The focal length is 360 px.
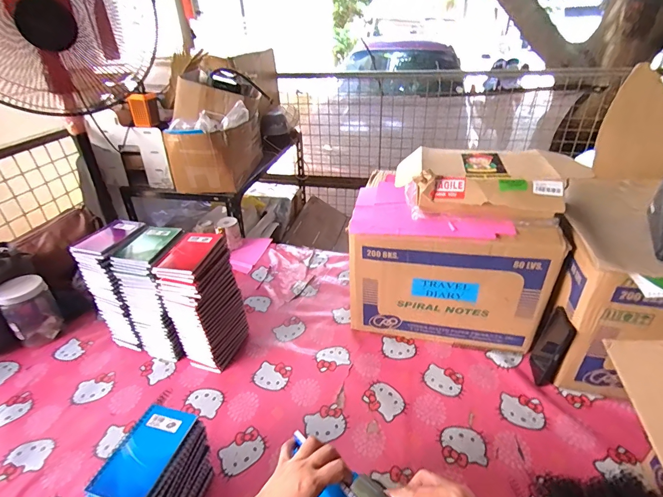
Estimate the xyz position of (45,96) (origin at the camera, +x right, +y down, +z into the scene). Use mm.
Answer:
(-645, -343, 817)

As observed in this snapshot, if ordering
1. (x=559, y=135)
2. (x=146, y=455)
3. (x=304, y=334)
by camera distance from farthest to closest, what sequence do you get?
(x=559, y=135)
(x=304, y=334)
(x=146, y=455)

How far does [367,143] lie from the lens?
76.48 inches

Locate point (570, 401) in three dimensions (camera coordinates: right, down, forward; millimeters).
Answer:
(475, 304, 719)

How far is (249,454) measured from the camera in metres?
0.656

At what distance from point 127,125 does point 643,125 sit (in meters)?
2.015

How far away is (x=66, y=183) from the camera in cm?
118.3

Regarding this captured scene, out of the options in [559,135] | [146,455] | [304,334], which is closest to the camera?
[146,455]

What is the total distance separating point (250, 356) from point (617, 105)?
1781mm

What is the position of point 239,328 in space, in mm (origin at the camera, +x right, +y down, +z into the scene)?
(-219, 191, 866)

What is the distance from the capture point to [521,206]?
681 mm

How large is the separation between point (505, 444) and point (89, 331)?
3.305 ft

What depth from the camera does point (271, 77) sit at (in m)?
1.780

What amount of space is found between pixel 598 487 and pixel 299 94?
1.856 metres

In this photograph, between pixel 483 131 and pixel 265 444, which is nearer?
pixel 265 444

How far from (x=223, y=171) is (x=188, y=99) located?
248 mm

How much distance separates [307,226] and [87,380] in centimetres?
123.1

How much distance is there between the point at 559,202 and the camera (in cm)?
66.3

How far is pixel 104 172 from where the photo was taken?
4.238 feet

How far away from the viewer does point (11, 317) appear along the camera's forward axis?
0.842 meters

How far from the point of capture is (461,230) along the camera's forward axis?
2.328 ft

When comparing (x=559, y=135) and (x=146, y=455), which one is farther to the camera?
(x=559, y=135)
